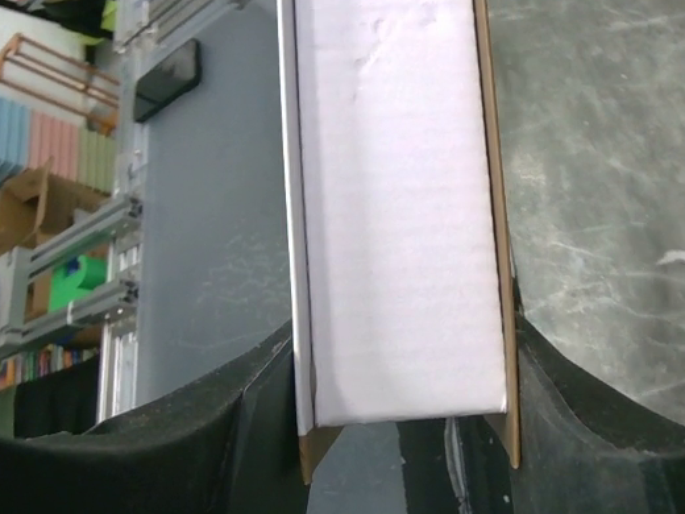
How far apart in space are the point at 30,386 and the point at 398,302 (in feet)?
3.33

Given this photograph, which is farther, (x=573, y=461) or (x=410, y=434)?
(x=410, y=434)

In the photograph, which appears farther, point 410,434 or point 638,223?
point 410,434

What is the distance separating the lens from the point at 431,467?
0.44 m

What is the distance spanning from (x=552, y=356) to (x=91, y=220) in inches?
33.92

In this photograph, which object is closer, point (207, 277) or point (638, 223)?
point (638, 223)

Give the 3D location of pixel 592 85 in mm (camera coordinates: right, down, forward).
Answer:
(196, -136, 424)

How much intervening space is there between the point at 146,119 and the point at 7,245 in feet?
5.81

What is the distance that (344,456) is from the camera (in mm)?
499

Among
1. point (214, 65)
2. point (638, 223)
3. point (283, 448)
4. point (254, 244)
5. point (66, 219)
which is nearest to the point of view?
point (283, 448)

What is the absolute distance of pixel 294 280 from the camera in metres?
0.12

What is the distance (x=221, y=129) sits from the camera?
0.74 metres

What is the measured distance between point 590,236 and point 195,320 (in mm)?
459

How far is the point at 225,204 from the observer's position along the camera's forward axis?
27.53 inches

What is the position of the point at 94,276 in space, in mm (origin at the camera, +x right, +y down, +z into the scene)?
(-348, 27, 878)

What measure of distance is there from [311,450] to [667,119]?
37.8cm

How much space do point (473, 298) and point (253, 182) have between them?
1.909 feet

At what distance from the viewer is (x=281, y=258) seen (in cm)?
61.3

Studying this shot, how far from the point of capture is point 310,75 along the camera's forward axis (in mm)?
124

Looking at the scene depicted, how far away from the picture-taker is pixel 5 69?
255.2 centimetres

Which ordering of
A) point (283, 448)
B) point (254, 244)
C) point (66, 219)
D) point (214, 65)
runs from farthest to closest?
point (66, 219)
point (214, 65)
point (254, 244)
point (283, 448)

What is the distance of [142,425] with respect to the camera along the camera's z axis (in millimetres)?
80

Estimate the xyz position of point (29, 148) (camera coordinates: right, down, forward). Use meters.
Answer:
(-1.200, -0.424, 2.431)
